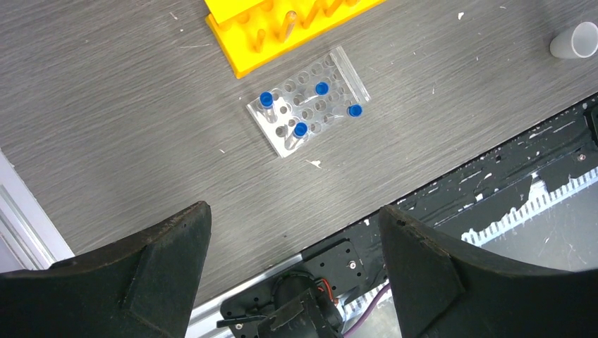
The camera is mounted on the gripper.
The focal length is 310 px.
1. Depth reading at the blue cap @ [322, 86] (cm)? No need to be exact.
31
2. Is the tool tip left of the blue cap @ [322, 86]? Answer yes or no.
Yes
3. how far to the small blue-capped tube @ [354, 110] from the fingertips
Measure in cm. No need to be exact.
20
